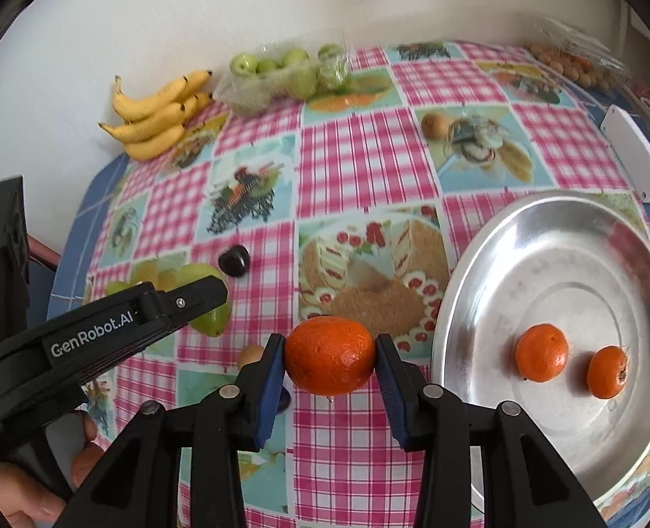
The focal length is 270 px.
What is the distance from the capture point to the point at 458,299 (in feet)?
0.455

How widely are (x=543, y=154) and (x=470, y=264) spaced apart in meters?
0.170

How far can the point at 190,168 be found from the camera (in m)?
0.321

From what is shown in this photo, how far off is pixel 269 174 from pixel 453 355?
0.236m

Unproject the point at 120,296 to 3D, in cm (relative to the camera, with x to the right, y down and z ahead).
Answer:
(-6.7, 1.0, 6.9)

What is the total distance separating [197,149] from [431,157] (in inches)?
12.37

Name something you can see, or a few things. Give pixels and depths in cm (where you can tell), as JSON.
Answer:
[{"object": "white box", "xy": [636, 159]}, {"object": "orange mandarin", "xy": [328, 355], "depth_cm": 10.1}, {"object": "steel plate", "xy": [561, 243]}]

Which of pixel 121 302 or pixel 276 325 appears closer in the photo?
pixel 121 302

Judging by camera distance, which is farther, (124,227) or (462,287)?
(124,227)

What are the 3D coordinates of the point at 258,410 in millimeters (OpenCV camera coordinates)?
(-20, 44, 70)

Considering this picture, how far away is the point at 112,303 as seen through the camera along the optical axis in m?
0.065

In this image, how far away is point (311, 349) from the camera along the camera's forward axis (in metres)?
0.104

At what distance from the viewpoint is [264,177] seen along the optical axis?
26.6 centimetres

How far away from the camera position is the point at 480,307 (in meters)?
0.155

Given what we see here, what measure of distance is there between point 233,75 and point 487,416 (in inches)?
17.65

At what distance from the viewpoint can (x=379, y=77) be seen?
28.7 centimetres

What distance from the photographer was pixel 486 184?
18.9 cm

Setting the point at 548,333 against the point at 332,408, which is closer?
the point at 548,333
